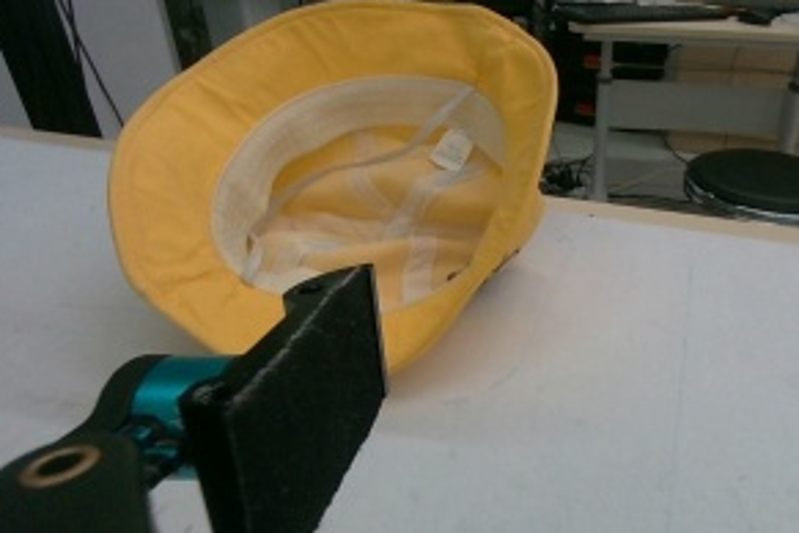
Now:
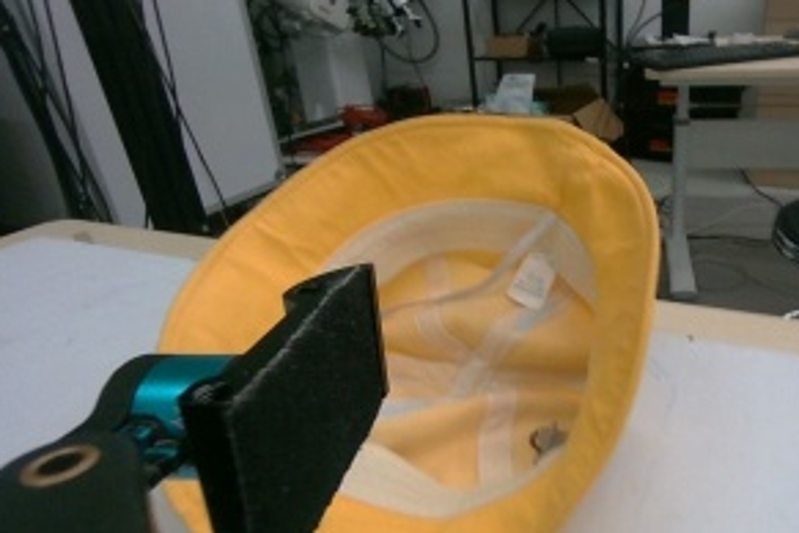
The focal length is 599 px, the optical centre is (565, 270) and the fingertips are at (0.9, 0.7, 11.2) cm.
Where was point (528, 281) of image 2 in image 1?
[449, 150]
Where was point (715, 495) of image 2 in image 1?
[600, 312]
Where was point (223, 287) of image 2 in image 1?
[167, 127]
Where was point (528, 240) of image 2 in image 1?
[448, 109]
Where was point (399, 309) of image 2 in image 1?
[331, 171]
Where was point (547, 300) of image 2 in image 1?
[465, 166]
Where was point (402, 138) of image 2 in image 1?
[333, 16]
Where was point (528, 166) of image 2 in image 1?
[449, 46]
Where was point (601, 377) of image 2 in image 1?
[502, 217]
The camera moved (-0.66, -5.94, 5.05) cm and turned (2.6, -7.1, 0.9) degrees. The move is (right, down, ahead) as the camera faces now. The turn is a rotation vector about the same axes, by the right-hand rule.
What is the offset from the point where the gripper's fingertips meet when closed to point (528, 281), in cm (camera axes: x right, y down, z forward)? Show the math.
Same point in image 1: (449, 150)
Lens distortion: small
Corrected for the turn = (449, 150) rotated by (-2.6, 7.1, -0.9) degrees = (524, 181)
Disparity in y = 181 - 281 = -100 px
Pixels from centre = 181 - 270 = -89 px
Depth = (focal length * move down - pixels from centre * move ahead) / disparity = (599 * (-5.94) - (-89) * 5.05) / (-100) = (-3558.06 - (-449.45)) / (-100) = -3108.61 / (-100) = 31.1 cm
Right of the camera = (x - centre x) * depth / focal length = (528 - 565) * 31.1 / 599 = -1.9 cm
Down from the camera = (y - centre y) * depth / focal length = (281 - 270) * 31.1 / 599 = 0.6 cm
From the fingertips = (right, down, depth) - fingertips = (-1.9, 0.6, 31.1) - (0.9, 0.7, 11.2) = (-2.8, -0.1, 19.9) cm
Between the fingers? no
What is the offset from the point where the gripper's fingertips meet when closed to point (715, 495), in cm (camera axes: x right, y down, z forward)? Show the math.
Same point in image 1: (600, 312)
Lens distortion: small
Corrected for the turn = (600, 312) rotated by (-2.6, 7.1, -0.9) degrees = (677, 339)
Disparity in y = 339 - 495 = -156 px
Pixels from centre = 339 - 270 = 69 px
Depth = (focal length * move down - pixels from centre * move ahead) / disparity = (599 * (-5.94) - 69 * 5.05) / (-156) = (-3558.06 - 348.45) / (-156) = -3906.51 / (-156) = 25.0 cm
Right of the camera = (x - centre x) * depth / focal length = (715 - 565) * 25.0 / 599 = 6.3 cm
Down from the camera = (y - centre y) * depth / focal length = (495 - 270) * 25.0 / 599 = 9.4 cm
From the fingertips = (right, down, depth) - fingertips = (6.3, 9.4, 25.0) - (0.9, 0.7, 11.2) = (5.4, 8.7, 13.8) cm
Between the fingers? no
